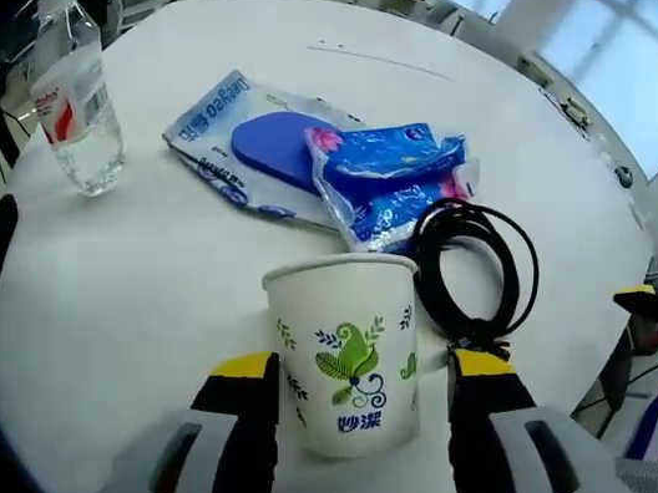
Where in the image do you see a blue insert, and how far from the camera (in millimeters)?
(252, 147), 185 millimeters

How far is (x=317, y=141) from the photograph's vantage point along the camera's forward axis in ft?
0.577

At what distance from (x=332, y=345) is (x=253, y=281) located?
7.9 centimetres

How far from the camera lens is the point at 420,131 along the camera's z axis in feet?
0.710

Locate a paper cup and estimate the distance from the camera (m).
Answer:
[344,350], 0.088 m

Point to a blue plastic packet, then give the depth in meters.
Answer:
(380, 179), 0.164 meters

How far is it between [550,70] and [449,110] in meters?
2.588

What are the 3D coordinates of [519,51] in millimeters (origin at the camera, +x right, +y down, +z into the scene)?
(1104, -1202, 945)

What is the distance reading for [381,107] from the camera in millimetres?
274

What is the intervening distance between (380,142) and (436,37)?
81.2 centimetres

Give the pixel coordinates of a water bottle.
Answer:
(72, 98)

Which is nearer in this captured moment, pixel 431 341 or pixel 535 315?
pixel 431 341

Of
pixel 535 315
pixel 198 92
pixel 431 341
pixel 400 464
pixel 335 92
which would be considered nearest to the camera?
pixel 400 464

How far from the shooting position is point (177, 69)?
0.247 metres

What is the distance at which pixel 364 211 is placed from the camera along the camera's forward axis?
16.8 centimetres

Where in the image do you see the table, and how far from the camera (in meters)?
[145,304], 0.129 meters

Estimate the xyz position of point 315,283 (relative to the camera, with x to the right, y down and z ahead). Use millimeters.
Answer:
(-5, 13, 96)

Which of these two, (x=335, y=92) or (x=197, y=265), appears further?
(x=335, y=92)

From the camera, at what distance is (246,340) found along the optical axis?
0.135 m

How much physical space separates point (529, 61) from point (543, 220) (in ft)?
7.449

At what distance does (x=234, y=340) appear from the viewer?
134 mm

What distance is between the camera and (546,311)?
0.185 meters
